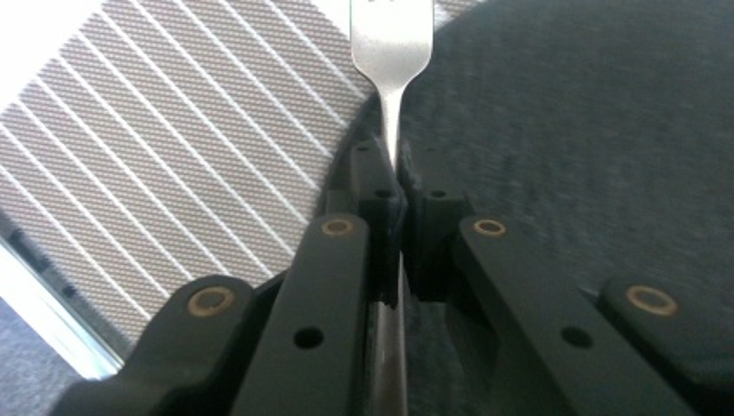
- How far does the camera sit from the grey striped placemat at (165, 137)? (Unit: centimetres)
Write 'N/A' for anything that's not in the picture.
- 15.5 cm
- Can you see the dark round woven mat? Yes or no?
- Yes
